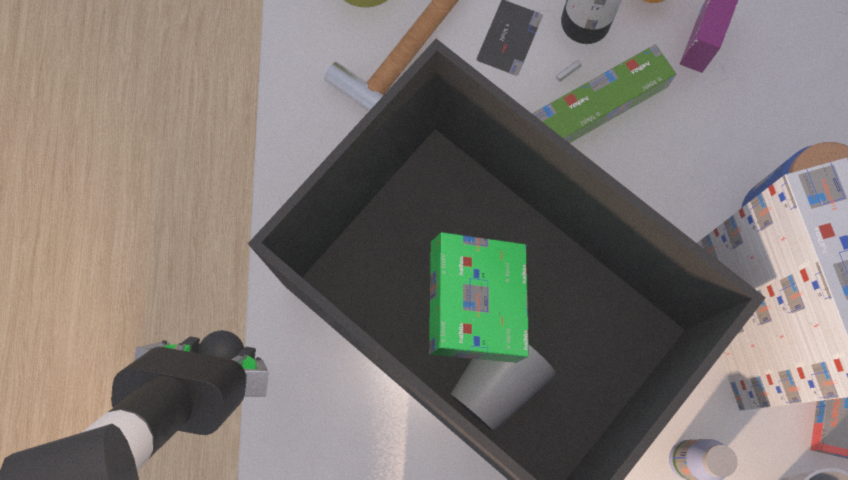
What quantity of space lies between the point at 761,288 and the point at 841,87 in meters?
0.37

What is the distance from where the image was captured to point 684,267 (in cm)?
86.3

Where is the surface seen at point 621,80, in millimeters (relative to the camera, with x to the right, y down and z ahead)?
(224, -181, 1045)

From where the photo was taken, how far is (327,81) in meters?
1.07

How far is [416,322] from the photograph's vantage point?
40.26 inches

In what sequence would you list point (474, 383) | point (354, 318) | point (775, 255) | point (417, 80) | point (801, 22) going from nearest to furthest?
point (775, 255) < point (417, 80) < point (474, 383) < point (354, 318) < point (801, 22)

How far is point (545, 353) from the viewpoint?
1014mm

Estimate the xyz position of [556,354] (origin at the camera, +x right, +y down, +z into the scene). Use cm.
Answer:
(14.6, 12.6, 101.4)

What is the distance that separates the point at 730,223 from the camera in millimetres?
886

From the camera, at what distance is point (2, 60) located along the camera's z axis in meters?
1.75

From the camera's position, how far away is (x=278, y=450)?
3.264 feet

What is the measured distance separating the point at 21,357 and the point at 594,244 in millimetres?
1109

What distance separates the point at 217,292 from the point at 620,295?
0.85m

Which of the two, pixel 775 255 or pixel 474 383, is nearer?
pixel 775 255

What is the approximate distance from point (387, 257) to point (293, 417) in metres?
0.20

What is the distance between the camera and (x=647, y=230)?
33.61 inches

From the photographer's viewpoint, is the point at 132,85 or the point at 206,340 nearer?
the point at 206,340

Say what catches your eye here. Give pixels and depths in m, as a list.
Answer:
- cup (500, 387): 0.931 m
- box (796, 285): 0.782 m
